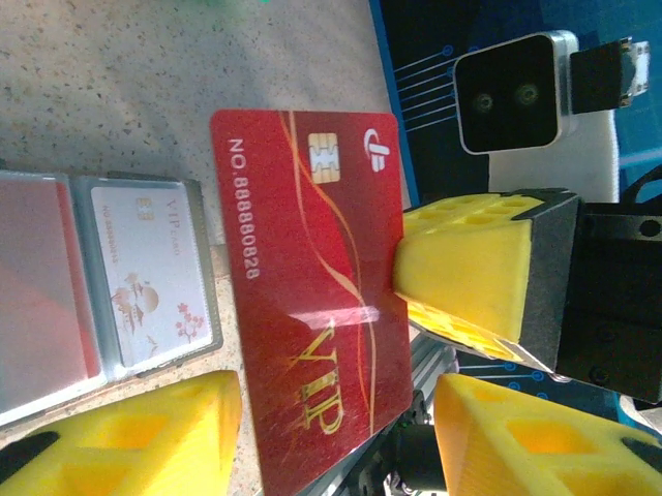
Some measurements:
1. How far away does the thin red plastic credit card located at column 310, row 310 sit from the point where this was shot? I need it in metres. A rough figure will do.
0.09 metres.
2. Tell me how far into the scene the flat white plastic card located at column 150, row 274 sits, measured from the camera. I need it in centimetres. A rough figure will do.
20 centimetres.
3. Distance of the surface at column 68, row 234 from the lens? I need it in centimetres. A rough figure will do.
17 centimetres.
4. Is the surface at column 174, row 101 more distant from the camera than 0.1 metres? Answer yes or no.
Yes.
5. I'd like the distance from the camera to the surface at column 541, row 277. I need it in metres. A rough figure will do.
0.12 metres.
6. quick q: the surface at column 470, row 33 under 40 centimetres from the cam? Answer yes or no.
No.
